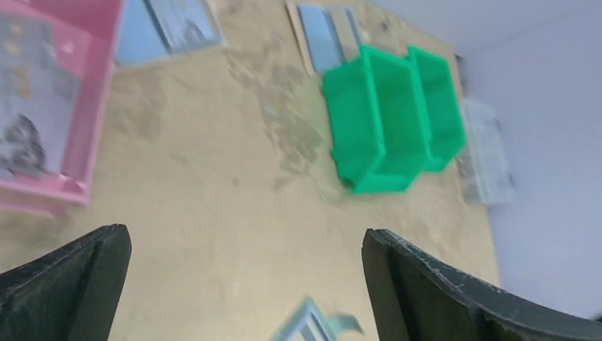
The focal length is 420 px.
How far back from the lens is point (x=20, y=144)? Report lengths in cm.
29.4 centimeters
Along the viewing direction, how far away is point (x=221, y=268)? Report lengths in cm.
40.8 centimeters
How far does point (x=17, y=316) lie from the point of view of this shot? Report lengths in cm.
7.7 centimeters
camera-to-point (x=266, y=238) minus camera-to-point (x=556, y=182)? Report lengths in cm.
-38.9 centimeters
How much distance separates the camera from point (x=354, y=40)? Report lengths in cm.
65.3 centimeters
